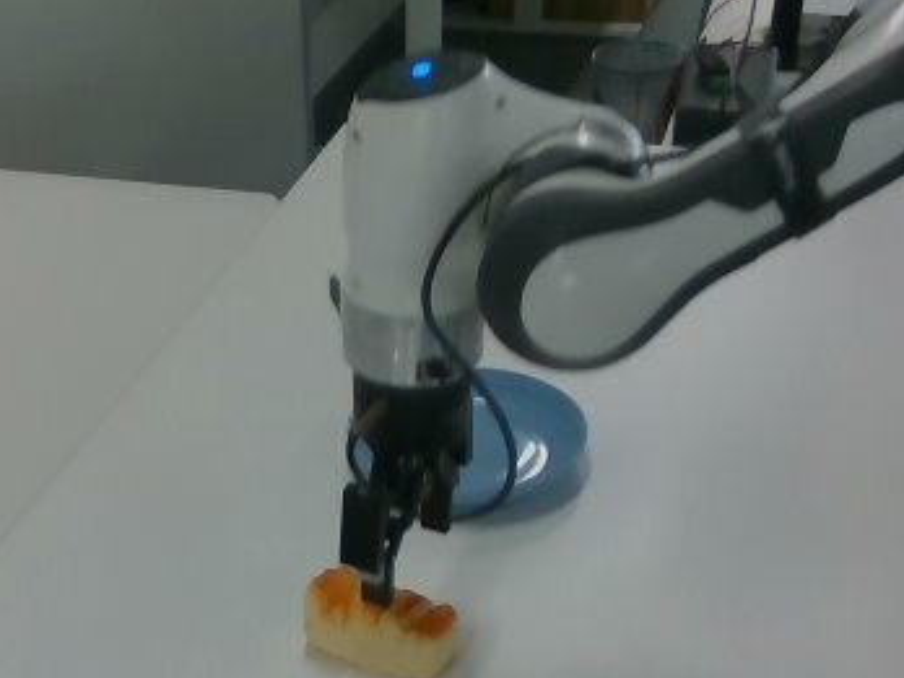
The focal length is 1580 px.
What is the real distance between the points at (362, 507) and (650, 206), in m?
0.27
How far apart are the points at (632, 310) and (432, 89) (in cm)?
16.3
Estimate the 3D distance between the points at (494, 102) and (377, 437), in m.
0.22
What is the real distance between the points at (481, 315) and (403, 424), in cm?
8.2
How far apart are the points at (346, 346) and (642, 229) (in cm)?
22.5
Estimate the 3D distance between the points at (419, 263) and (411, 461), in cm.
15.0
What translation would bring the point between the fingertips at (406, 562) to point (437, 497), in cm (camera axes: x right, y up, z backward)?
2.3, 4.5, -1.0
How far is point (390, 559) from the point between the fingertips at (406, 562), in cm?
6.9
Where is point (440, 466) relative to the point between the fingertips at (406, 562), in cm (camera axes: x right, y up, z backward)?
1.8, 6.3, 4.5
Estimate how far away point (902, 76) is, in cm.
75.9
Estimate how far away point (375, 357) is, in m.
0.95
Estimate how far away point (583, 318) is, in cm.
81.2
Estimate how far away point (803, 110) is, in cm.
77.4
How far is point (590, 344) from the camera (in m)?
0.82
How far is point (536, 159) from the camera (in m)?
0.86
